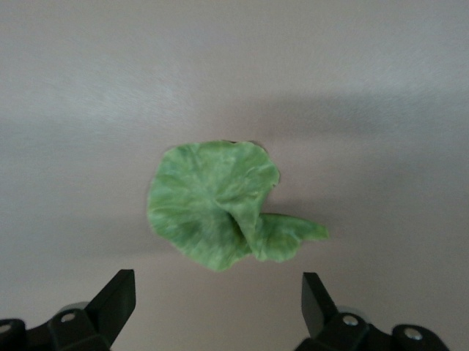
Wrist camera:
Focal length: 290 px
### If I wanted my jaws lined up with the leaf at pixel (210, 186), how far would I slide sideways? Answer in cm. No need to be exact.
left by 1

### Depth of the leaf at pixel (210, 186) from the viewer? Answer in cm. No need to be exact. Just the number.
23

### on the wrist cam picture how far up or down is the leaf at pixel (210, 186) from where the fingers aim
Answer in cm. No need to be exact.
up by 5

